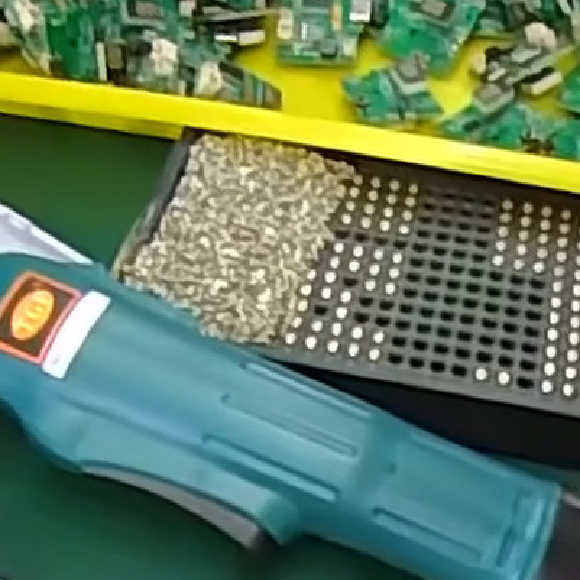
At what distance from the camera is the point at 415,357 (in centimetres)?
31.5

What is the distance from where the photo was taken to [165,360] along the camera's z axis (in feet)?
0.914

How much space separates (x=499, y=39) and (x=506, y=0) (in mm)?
14

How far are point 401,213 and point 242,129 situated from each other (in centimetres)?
5.5

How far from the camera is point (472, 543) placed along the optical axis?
0.263m

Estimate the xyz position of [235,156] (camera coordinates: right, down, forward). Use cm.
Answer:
(-1.7, -4.1, 35.1)

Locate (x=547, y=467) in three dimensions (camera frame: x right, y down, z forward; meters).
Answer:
(0.070, 0.048, 0.310)

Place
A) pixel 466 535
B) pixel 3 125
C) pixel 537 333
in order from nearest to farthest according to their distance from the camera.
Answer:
pixel 466 535, pixel 537 333, pixel 3 125

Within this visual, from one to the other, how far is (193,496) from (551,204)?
0.475 feet

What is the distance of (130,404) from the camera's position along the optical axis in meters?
0.276

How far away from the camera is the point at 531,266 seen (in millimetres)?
334

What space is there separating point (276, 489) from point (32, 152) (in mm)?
175

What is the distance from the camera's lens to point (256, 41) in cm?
41.0

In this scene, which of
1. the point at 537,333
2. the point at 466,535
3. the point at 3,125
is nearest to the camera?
the point at 466,535

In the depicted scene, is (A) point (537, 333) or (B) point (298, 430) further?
(A) point (537, 333)

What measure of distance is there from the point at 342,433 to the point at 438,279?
80mm

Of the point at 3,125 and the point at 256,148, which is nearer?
the point at 256,148

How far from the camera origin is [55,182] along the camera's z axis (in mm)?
389

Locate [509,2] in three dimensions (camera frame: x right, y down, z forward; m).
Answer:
(0.079, -0.104, 0.408)

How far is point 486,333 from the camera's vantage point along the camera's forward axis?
320mm

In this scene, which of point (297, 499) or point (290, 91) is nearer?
point (297, 499)

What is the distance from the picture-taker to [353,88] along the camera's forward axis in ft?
1.287

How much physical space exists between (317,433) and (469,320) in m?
0.075
